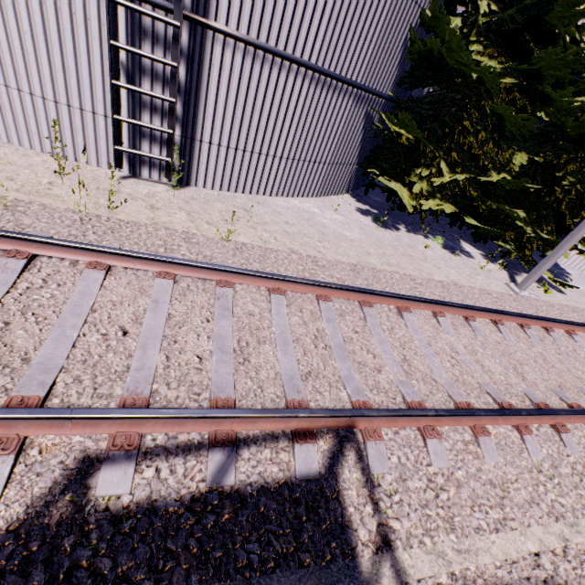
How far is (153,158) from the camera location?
5586 millimetres

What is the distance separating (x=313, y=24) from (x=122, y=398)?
6760mm

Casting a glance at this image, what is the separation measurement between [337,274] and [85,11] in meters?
5.63

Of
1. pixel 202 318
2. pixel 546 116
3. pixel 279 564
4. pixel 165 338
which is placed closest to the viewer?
pixel 279 564

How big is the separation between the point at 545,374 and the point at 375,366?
139 inches

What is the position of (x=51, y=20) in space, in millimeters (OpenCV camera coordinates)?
(-3625, -4093, 4402)

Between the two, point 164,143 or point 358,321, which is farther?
point 164,143

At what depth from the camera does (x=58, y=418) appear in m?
2.13

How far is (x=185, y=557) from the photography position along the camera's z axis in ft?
6.71

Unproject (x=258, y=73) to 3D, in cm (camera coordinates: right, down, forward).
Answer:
(-65, -413, 552)

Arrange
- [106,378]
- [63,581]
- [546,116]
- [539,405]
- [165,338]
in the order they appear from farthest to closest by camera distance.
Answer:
[546,116]
[539,405]
[165,338]
[106,378]
[63,581]

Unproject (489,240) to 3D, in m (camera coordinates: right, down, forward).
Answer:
(7.42, -1.94, 11.02)

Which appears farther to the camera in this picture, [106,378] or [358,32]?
[358,32]

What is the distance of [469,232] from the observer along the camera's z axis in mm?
10977

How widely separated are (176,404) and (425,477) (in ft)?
8.53

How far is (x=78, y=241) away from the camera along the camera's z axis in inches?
151

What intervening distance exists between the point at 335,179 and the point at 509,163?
15.6 ft

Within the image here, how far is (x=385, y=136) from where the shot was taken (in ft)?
29.7

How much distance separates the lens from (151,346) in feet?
10.0

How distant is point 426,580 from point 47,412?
325cm

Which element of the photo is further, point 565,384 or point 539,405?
point 565,384

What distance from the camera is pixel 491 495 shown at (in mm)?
3127

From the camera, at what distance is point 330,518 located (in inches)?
97.8
